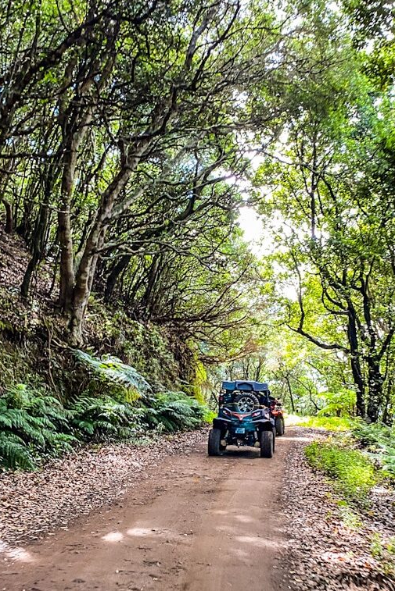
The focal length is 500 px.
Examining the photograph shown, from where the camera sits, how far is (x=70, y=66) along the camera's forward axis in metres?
9.96

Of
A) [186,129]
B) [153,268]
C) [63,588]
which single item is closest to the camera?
[63,588]

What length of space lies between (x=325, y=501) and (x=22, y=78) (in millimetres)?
8770

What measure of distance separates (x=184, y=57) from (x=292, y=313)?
13.4m

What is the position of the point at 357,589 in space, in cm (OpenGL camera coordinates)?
(142, -263, -419)

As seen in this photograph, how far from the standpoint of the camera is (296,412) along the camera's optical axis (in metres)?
52.3

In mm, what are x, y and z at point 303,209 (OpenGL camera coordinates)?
(3858, 3071, -17923)

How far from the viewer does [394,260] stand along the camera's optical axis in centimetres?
1242

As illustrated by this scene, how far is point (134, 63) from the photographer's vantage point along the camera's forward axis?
10247 mm

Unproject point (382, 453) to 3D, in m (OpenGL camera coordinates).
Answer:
(3.92, -3.35, -10.06)

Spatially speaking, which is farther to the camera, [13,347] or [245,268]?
[245,268]

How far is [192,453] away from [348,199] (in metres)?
9.09

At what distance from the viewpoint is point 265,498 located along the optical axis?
24.6 ft

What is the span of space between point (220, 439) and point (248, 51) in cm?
932

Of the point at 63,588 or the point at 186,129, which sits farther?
the point at 186,129

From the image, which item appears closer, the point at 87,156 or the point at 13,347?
the point at 13,347

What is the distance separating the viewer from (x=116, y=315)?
18.3m

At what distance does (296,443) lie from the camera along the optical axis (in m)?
15.1

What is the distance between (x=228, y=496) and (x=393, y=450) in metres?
3.43

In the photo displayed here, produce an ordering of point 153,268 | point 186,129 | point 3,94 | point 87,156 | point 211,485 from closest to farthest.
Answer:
point 211,485 → point 3,94 → point 186,129 → point 87,156 → point 153,268

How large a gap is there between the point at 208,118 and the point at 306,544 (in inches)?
403

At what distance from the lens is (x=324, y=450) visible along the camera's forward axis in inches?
475

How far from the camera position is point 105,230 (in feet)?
46.2
